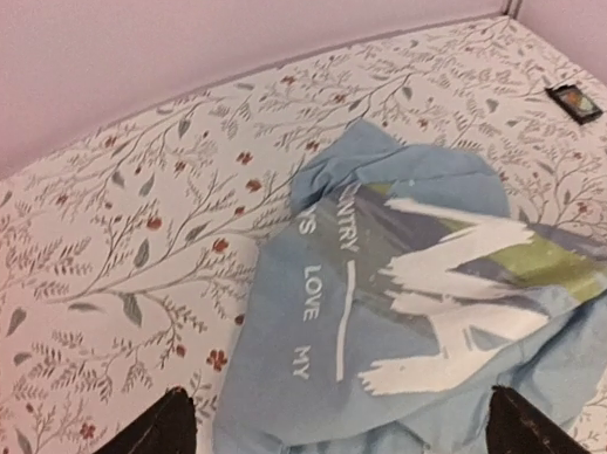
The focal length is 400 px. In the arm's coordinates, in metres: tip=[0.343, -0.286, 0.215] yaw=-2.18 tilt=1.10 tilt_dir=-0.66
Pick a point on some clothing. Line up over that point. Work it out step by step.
Clothing: pixel (396, 348)
Going straight down, the gripper lands at: (314, 450)
Offset right in the image ≈ 0.048 m
Offset up in the image ≈ 0.061 m
Image right, in the arm's axes = (cos(yaw), sin(yaw)) = (cos(-2.18), sin(-2.18)) = (-0.572, -0.820)
Image up, in the arm's axes = (-sin(yaw), cos(yaw)) = (0.820, -0.572)
Move = offset right · image right + offset up · image up = 0.048 · (-0.572, -0.820) + 0.061 · (0.820, -0.572) = (0.023, -0.074) m
Goal = tip + move = (0.343, -0.286) + (0.023, -0.074) = (0.366, -0.360) m
Length of the move = √(0.023² + (-0.074)²) = 0.077 m
Lined up to begin with (within 0.02 m)? 0.077 ≥ 0.02, so no
